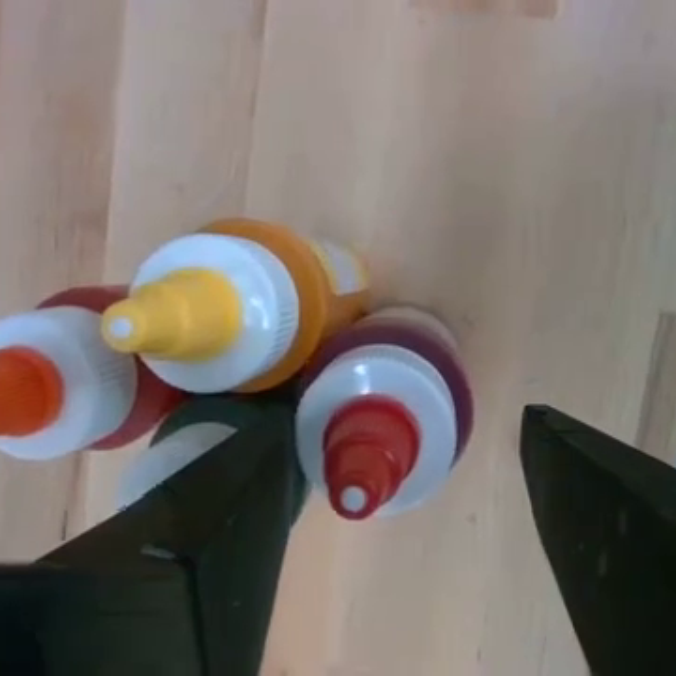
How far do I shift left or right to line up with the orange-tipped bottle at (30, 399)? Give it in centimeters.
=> 6.5 cm left
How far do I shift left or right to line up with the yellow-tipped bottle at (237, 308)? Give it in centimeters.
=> 3.1 cm left
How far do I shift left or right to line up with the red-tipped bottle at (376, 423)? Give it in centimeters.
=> 0.8 cm left
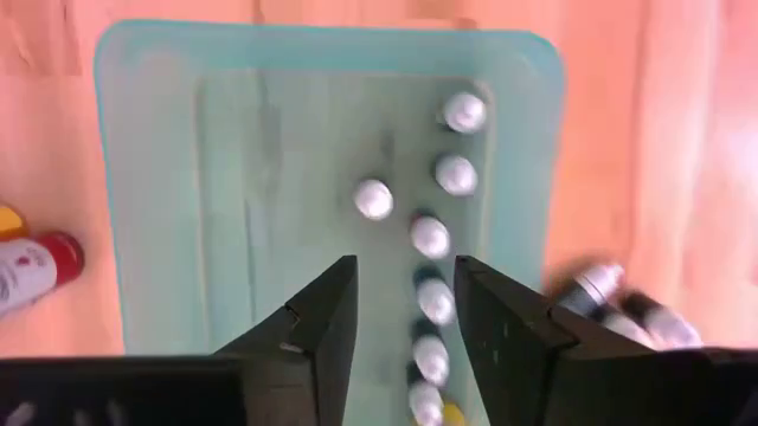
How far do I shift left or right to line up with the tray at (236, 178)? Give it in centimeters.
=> 9.3 cm left
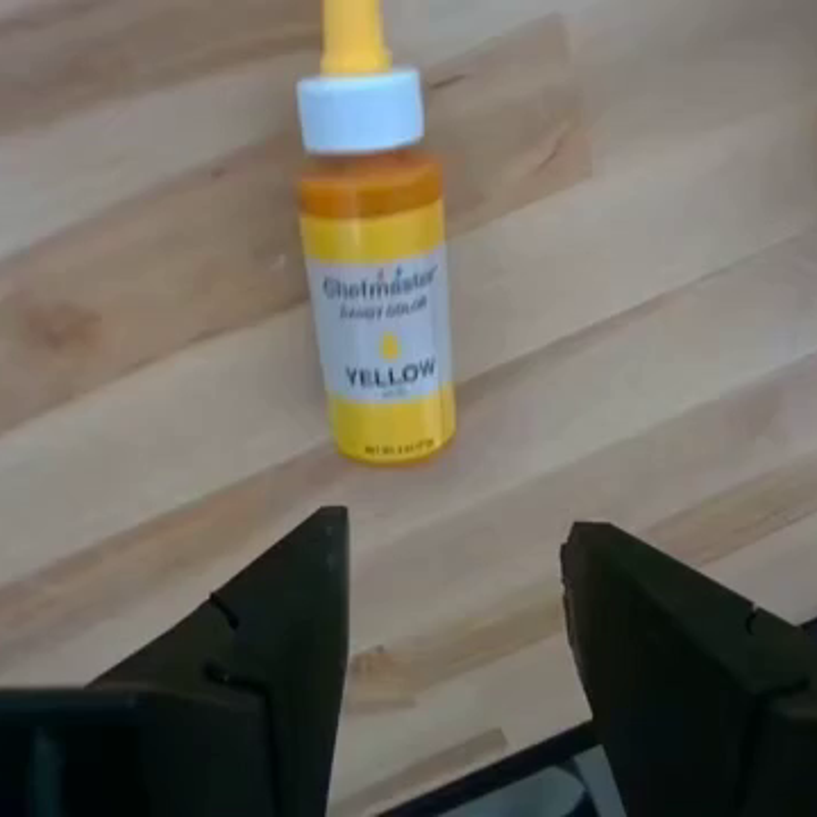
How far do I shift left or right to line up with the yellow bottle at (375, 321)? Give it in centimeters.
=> 1.6 cm left
